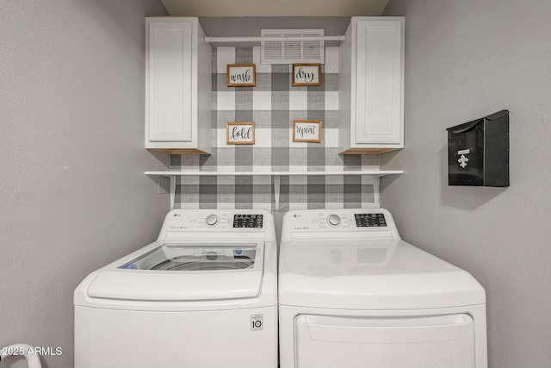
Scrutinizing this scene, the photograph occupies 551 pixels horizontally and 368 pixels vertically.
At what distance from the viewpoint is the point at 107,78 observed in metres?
1.22

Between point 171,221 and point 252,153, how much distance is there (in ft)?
2.45

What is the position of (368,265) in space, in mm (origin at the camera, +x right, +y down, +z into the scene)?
(392, 343, 1055)

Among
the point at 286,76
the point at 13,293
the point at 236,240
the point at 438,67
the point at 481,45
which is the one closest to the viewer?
the point at 13,293

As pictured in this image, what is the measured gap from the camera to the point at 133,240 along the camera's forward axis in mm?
1420

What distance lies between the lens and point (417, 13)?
1401mm

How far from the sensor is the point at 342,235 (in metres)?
1.55

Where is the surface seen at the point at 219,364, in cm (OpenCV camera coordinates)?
(-19, 60, 84)

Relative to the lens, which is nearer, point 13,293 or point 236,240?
point 13,293

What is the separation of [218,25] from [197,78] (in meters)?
0.62

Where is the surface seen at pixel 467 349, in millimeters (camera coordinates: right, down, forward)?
(641, 550, 836)

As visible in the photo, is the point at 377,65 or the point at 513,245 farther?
the point at 377,65

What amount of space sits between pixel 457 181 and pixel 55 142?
156cm

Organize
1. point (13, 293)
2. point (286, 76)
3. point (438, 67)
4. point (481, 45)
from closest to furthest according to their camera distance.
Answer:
point (13, 293)
point (481, 45)
point (438, 67)
point (286, 76)

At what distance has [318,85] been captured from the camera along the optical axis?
6.24 ft

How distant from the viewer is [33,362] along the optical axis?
75 cm

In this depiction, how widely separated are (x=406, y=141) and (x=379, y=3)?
1.02 meters

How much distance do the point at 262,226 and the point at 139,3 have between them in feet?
5.02

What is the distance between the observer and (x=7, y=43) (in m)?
0.77

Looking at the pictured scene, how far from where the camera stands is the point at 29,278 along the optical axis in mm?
842

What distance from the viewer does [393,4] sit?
1700mm

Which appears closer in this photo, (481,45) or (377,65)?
(481,45)

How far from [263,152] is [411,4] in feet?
4.20
